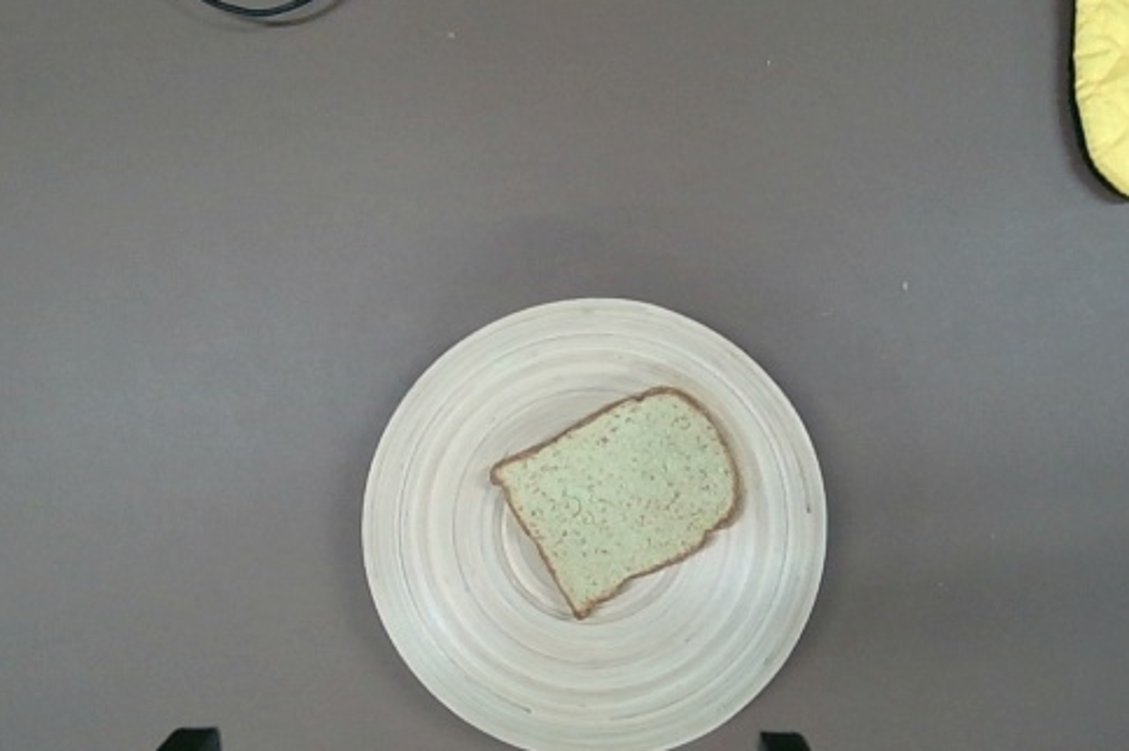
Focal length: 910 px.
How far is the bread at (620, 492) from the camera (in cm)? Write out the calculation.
True size ≈ 14.0 cm
Edges: (536, 543), (721, 433)
Apparent size = √((721 - 536)² + (543 - 433)²) = 215 px
Distance from the camera = focal length · true size / apparent size = 910 · 14.0 / 215 = 59.3 cm
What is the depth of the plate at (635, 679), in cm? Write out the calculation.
True size ≈ 29.8 cm
Edges: (388, 426), (799, 631)
Apparent size = √((799 - 388)² + (631 - 426)²) = 459 px
Distance from the camera = focal length · true size / apparent size = 910 · 29.8 / 459 = 59.1 cm
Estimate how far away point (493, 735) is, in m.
0.598
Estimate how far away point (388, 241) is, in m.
0.627
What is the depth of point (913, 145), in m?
0.617
